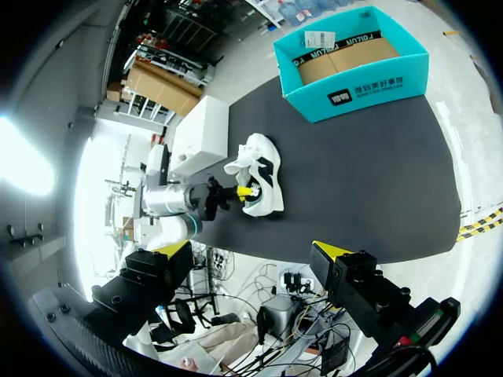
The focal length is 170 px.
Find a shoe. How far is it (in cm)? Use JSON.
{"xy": [255, 166], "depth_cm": 47.0}
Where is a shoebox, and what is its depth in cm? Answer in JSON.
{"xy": [354, 60], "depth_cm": 35.5}
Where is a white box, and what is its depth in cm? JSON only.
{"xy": [210, 122], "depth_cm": 69.2}
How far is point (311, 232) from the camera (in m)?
0.426
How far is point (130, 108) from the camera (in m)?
3.530
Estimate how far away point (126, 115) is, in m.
3.817
